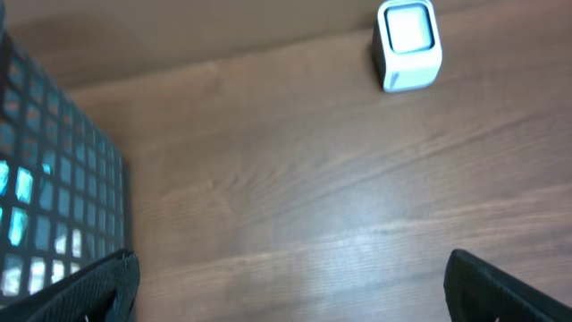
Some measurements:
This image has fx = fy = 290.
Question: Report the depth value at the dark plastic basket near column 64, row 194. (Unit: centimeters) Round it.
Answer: 29

